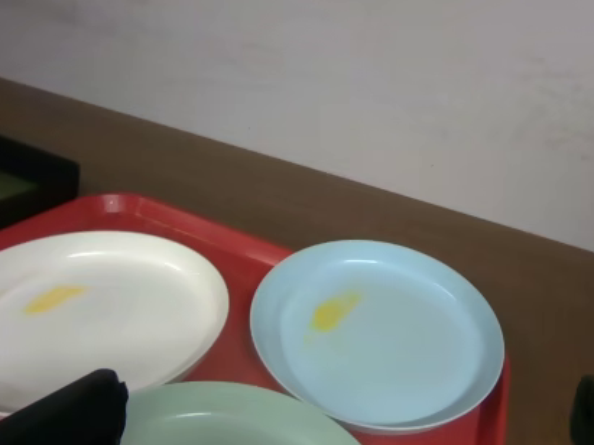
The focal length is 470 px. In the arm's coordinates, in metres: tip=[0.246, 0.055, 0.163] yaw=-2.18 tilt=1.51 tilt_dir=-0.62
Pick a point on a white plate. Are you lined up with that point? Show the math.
White plate: at (70, 317)
Spot straight below the gripper: below the image
Error right in the image ≈ -0.169 m
Error up in the image ≈ 0.191 m
Image right, in the arm's axes = (cos(yaw), sin(yaw)) = (cos(-2.18), sin(-2.18)) = (-0.572, -0.820)
Image up, in the arm's axes = (-sin(yaw), cos(yaw)) = (0.820, -0.572)
Move = error right × image right + error up × image up = -0.169 × (-0.572, -0.820) + 0.191 × (0.820, -0.572) = (0.253, 0.029) m
Target = tip + move = (0.246, 0.055) + (0.253, 0.029) = (0.499, 0.084) m
Distance to move = √(0.253² + 0.029²) = 0.255 m
Lined up (within 0.02 m)? 0.255 ≥ 0.02, so no
